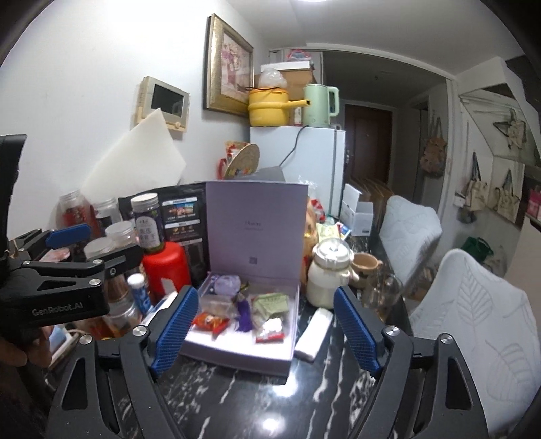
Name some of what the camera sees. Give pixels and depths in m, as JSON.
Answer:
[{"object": "pouch", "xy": [226, 285], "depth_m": 0.436}, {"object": "white tissue pack", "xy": [312, 334], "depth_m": 0.372}, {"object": "small fridge", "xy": [304, 158], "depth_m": 1.026}]

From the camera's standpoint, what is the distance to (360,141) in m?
3.296

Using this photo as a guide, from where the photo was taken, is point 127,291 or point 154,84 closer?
point 127,291

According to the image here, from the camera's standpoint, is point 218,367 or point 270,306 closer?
point 218,367

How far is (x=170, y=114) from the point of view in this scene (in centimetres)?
55.0

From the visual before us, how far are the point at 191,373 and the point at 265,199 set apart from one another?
37.8cm

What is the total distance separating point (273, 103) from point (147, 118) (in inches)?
26.26

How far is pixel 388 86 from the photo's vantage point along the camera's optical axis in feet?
6.082

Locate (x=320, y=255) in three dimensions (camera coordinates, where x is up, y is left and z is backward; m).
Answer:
(-0.053, -0.114, -0.426)

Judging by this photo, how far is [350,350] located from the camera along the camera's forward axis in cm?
34.6

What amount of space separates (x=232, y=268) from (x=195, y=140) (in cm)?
55.4

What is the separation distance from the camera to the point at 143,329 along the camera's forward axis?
0.076m

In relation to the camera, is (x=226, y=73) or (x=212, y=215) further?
(x=226, y=73)

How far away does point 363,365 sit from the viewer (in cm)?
7.2

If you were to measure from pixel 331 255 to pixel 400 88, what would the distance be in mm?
2777

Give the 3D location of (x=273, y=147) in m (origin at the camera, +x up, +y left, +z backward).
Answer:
(0.440, -0.038, -1.047)

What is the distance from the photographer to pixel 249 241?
0.466m

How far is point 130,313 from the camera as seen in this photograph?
0.292 meters
